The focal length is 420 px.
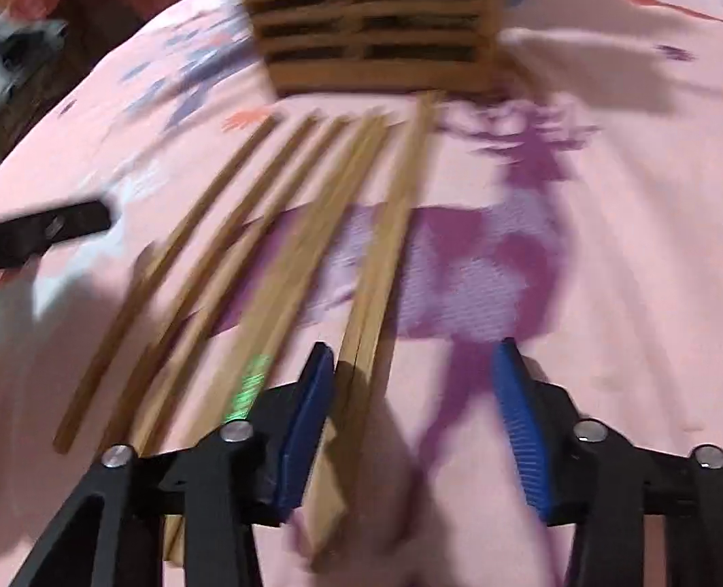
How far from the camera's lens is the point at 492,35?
159 mm

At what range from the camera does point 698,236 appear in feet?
0.394

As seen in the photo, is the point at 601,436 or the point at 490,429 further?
the point at 490,429

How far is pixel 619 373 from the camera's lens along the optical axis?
108 mm

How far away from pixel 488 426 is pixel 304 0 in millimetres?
212

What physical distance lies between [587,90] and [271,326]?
0.190 meters

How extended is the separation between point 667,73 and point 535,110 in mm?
100

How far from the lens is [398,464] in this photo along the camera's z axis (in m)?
0.116

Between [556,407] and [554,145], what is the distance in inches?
4.85

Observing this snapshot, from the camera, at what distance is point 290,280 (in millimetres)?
157

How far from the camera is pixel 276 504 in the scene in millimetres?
71

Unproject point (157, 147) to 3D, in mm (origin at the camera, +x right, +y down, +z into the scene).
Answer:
(-138, -91, 241)

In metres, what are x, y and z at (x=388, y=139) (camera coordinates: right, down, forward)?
(0.012, -0.072, 0.189)

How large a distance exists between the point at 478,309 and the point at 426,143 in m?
0.089

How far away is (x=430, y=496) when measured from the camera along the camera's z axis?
0.108 meters

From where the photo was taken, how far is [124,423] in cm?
14.3

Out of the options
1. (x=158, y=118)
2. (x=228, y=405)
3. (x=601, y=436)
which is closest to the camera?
(x=601, y=436)

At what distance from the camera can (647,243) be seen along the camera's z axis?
12.4cm

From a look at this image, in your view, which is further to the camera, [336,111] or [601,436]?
[336,111]

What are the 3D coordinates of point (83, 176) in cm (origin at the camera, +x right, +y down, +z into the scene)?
(-21.2, -7.8, 25.5)

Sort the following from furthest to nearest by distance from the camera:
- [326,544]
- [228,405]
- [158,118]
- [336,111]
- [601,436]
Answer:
[158,118] > [336,111] > [228,405] > [326,544] > [601,436]

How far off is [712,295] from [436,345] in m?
0.100

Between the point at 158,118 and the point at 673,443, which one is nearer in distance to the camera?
the point at 673,443
